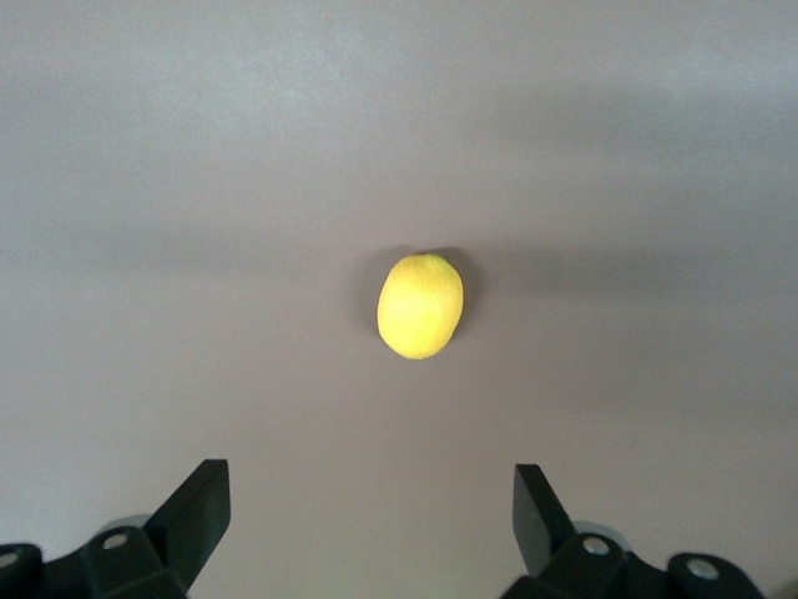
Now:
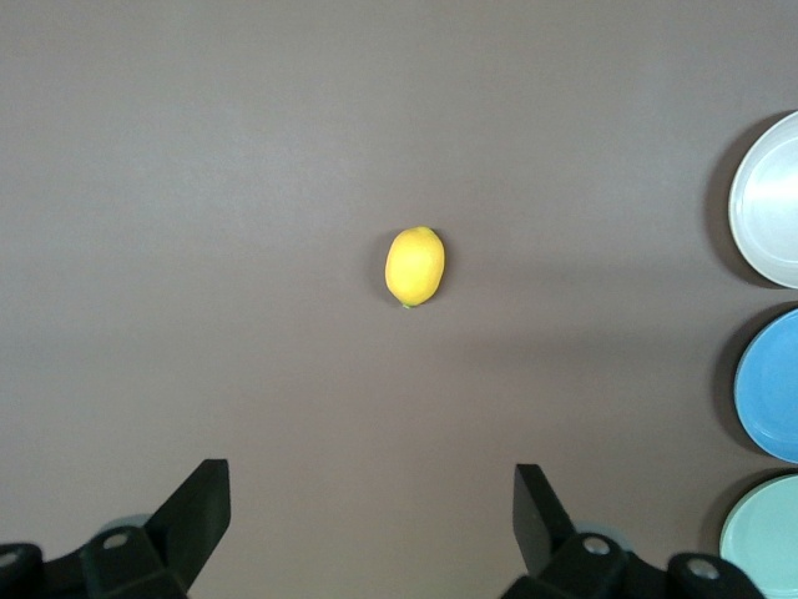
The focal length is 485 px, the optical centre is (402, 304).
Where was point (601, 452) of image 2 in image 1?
[646, 524]
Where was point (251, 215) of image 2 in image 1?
[193, 217]
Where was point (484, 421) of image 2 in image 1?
[502, 481]
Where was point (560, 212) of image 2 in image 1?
[642, 234]
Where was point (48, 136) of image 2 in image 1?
out of view
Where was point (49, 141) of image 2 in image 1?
out of view
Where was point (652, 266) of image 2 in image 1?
[766, 315]
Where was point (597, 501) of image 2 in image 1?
hidden
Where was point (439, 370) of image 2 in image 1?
[449, 422]
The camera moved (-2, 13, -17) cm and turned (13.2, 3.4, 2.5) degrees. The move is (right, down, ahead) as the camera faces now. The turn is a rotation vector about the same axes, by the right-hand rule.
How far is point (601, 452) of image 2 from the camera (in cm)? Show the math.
Match in image 1: (646, 524)
Lens distortion: small
Without the rotation = (646, 524) rotated by (-13.2, -3.4, -2.5) degrees = (655, 655)
Shift in y = 655 - 452 = 203 px
Pixels from centre = 655 - 304 = 351 px
Depth = (focal length * move down - pixels from centre * move ahead) / shift = (485 * 13 - 351 * (-17)) / 203 = (6305 - (-5967)) / 203 = 12272 / 203 = 60.5 cm
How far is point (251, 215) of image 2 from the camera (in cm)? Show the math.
Match in image 1: (193, 217)
Lens distortion: small
Without the rotation = (193, 217) rotated by (-13.2, -3.4, -2.5) degrees = (160, 339)
Shift in y = 339 - 215 = 124 px
Pixels from centre = 339 - 304 = 35 px
Depth = (focal length * move down - pixels from centre * move ahead) / shift = (485 * 13 - 35 * (-17)) / 124 = (6305 - (-595)) / 124 = 6900 / 124 = 55.6 cm
